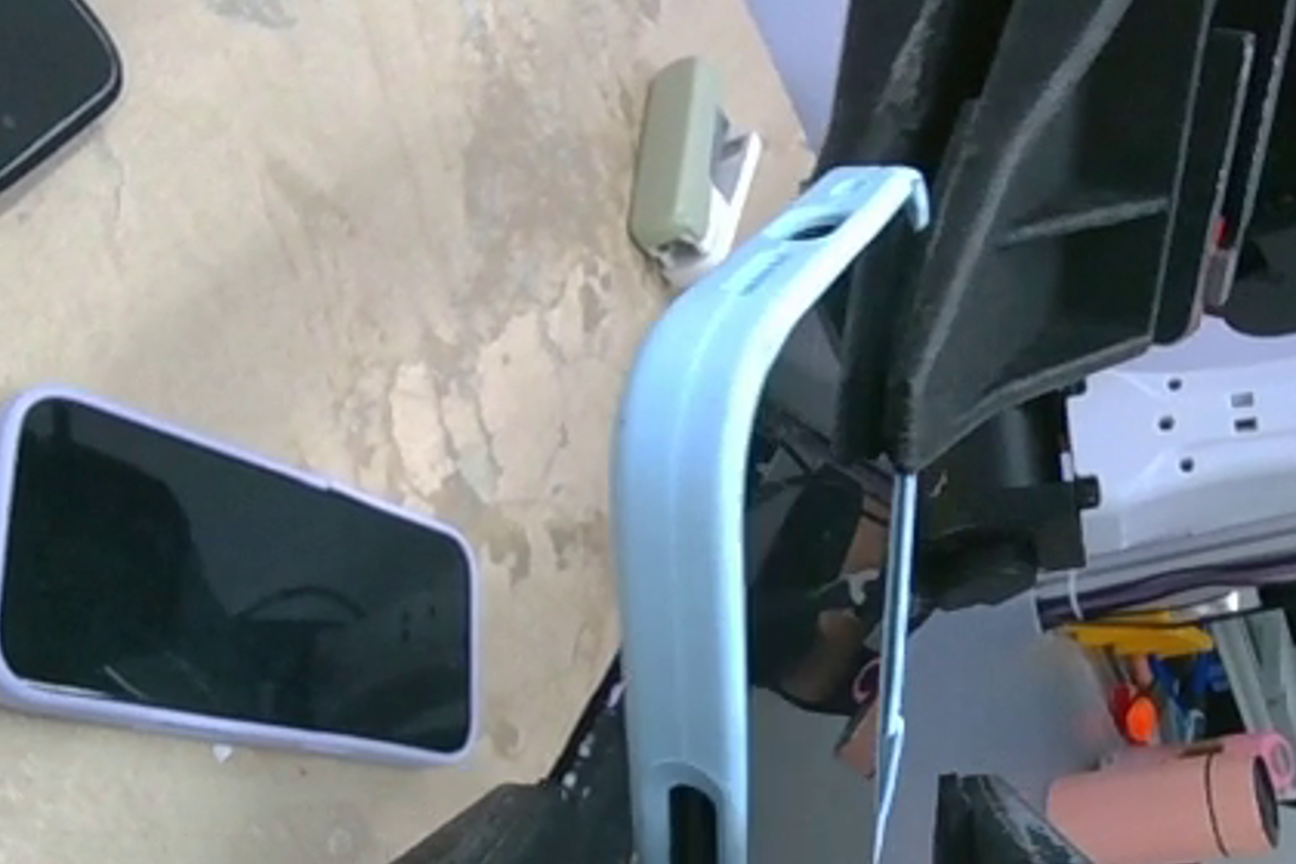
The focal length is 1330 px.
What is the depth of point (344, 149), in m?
0.418
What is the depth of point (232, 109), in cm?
38.2
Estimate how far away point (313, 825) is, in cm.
35.9
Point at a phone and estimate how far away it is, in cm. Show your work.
Location: (220, 600)
Endpoints: (204, 739), (249, 456)
Apparent span = √((249 - 204)² + (739 - 456)²) = 287 px
Actual span ≈ 7.6 cm
Distance = focal length · actual span / apparent span = 1330 · 7.6 / 287 = 35.2 cm
